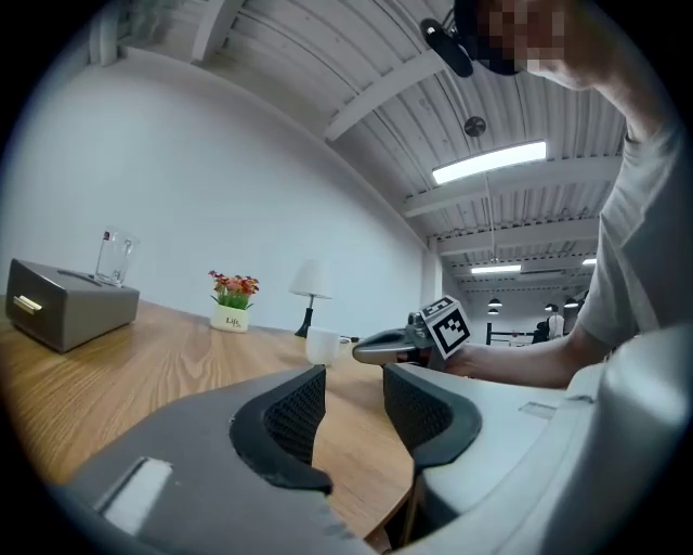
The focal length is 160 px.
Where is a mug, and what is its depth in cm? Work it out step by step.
Pixel: (322, 346)
Endpoints: (306, 343), (338, 350)
Apparent span = √((338 - 306)² + (350 - 343)²) = 33 px
Real span ≈ 7.3 cm
Depth = focal length × real span / apparent span = 160 × 7.3 / 33 = 35.4 cm
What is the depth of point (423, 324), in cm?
26.2
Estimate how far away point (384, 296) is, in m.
2.160
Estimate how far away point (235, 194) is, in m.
1.012
